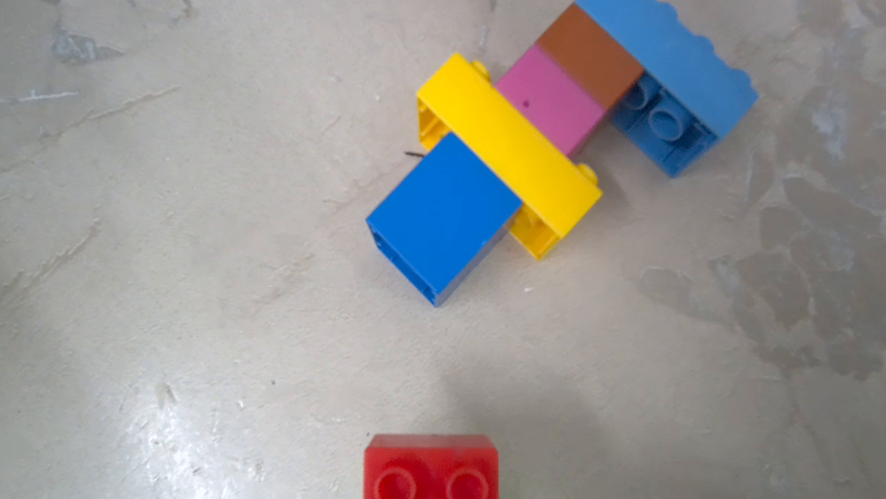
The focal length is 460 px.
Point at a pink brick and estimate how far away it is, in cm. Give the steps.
Pixel: (537, 88)
Edges: (514, 64), (588, 136)
Apparent size = √((588 - 514)² + (136 - 64)²) = 103 px
Physical size ≈ 3.2 cm
Depth = focal length × physical size / apparent size = 460 × 3.2 / 103 = 14.3 cm
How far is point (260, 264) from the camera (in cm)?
17.3
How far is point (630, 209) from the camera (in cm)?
17.7
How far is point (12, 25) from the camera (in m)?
0.183
